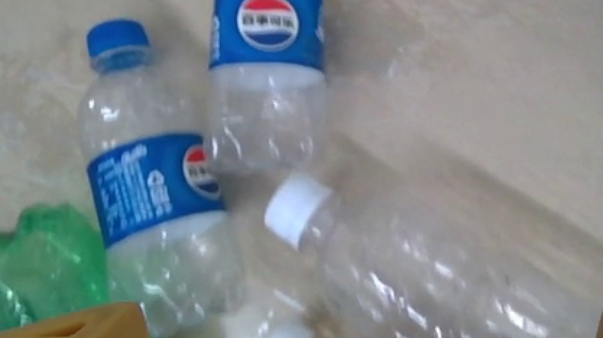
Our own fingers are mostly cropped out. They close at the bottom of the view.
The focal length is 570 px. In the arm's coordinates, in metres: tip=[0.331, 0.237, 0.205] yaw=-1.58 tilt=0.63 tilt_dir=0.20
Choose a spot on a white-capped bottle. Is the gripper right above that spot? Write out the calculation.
White-capped bottle: at (459, 314)
Spot straight below the gripper: (425, 255)
Error right in the picture: about 0.013 m
Error up in the picture: about -0.022 m
Picture right, in the arm's axes = (cos(yaw), sin(yaw)) = (cos(-1.58), sin(-1.58)) = (-0.009, -1.000)
Picture up, in the arm's axes = (-sin(yaw), cos(yaw)) = (1.000, -0.009)
Move = error right * picture right + error up * picture up = 0.013 * (-0.009, -1.000) + (-0.022) * (1.000, -0.009) = (-0.022, -0.013) m
Goal = tip + move = (0.331, 0.237) + (-0.022, -0.013) = (0.309, 0.224) m
Distance to move = sqrt((-0.022)^2 + (-0.013)^2) = 0.026 m
Lined up (within 0.02 m)? 0.026 >= 0.02, so no
